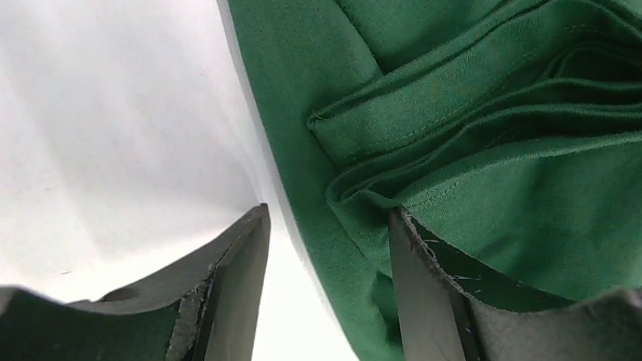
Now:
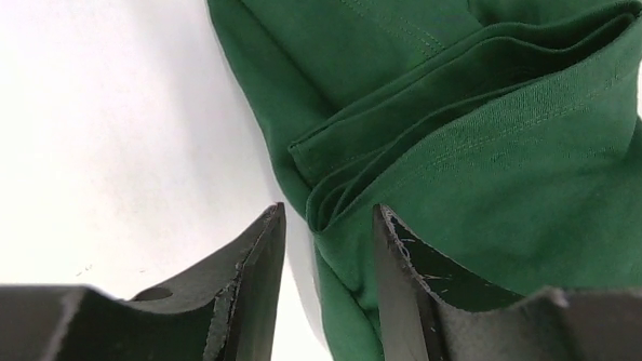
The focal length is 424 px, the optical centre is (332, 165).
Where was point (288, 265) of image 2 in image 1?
[278, 258]
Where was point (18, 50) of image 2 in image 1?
out of view
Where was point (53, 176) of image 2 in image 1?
out of view
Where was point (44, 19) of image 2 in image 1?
out of view
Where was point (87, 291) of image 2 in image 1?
on the gripper
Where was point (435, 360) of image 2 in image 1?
on the gripper
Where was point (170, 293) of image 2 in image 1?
on the gripper
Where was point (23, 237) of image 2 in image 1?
out of view
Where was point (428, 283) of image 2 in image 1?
on the gripper
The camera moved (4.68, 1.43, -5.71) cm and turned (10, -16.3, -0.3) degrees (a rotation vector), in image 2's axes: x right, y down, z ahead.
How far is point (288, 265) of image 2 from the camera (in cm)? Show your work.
In image 1: (278, 258)
Lens distortion: small
Corrected for the turn = (278, 258) rotated by (-10, 16.3, 0.3) degrees = (399, 341)
Parallax in x = 399 - 288 = 111 px
Pixels from centre = 399 - 332 = 67 px
Depth = (focal length × move right - pixels from centre × move ahead) / parallax = (424 × 4.68 - 67 × (-5.71)) / 111 = (1984.32 - (-382.57)) / 111 = 2366.89 / 111 = 21.3 cm
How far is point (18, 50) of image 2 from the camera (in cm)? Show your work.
In image 1: out of view, so can't triangulate
Depth by eye ≈ 18.0 cm
